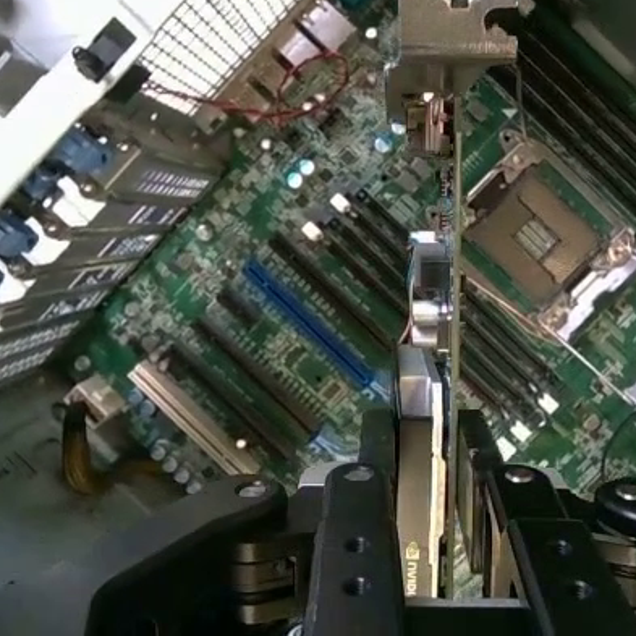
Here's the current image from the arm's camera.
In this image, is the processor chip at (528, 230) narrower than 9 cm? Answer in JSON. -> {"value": true}
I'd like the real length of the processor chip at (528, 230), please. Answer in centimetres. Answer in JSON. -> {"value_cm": 6.7}
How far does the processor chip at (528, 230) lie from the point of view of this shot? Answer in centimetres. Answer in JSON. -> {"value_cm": 33.4}
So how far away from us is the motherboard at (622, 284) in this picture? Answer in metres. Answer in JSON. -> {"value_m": 0.321}
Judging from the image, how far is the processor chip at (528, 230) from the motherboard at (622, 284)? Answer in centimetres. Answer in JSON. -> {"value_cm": 5.4}
